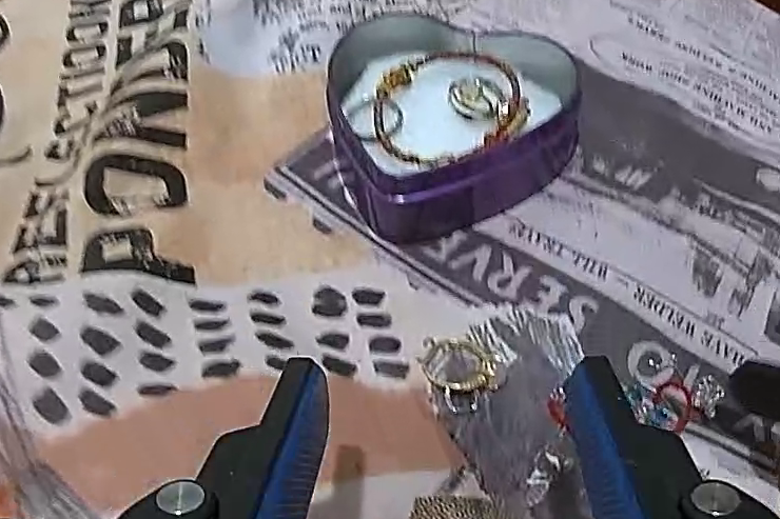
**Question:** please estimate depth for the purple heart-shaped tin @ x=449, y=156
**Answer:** Looks like 8.9 in.

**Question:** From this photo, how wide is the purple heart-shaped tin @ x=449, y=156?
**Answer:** Roughly 3.6 in.

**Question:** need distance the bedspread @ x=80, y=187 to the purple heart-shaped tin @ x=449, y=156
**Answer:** Roughly 5.2 in.

